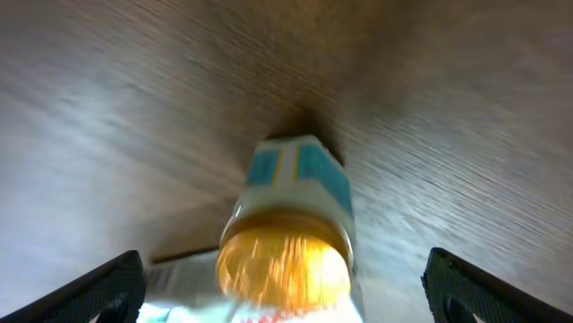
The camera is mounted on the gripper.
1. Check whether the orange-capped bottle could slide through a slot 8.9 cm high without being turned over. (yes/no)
yes
